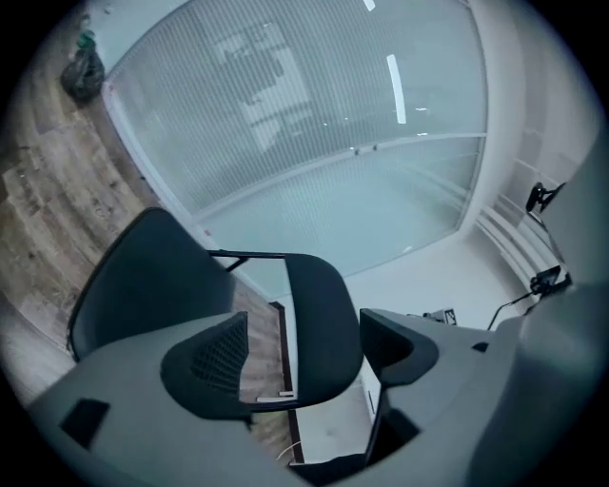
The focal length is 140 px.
Which one is less deep in the scene, point (x=432, y=255) or point (x=378, y=186)?
point (x=378, y=186)

Distance of point (x=378, y=253) from the lens? (in meters)
1.23

Estimate the camera's range to point (x=414, y=155). (in meters)
0.67

Is it point (x=344, y=209) or point (x=271, y=305) that's closer to the camera?
point (x=344, y=209)

depth of point (x=385, y=282)
(in meters)
1.25

